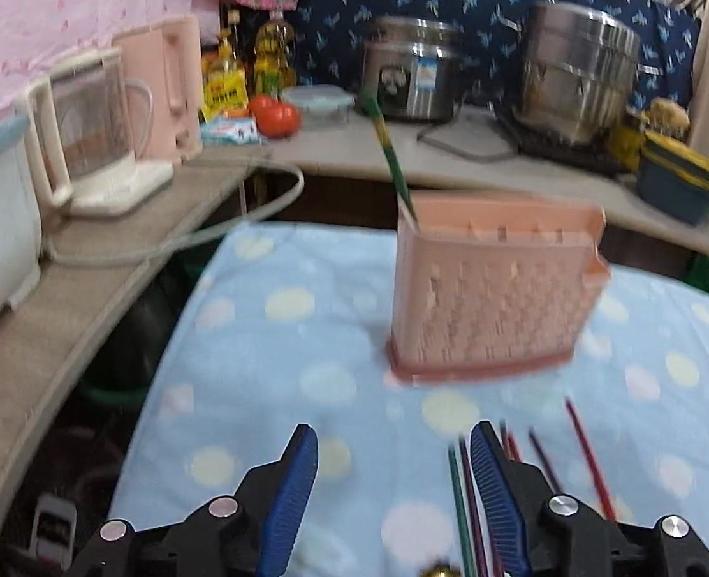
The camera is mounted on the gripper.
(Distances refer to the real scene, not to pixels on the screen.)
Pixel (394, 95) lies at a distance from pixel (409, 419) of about 74 cm.
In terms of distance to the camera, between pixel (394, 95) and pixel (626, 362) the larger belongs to pixel (394, 95).
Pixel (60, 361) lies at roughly 25 cm from the camera.
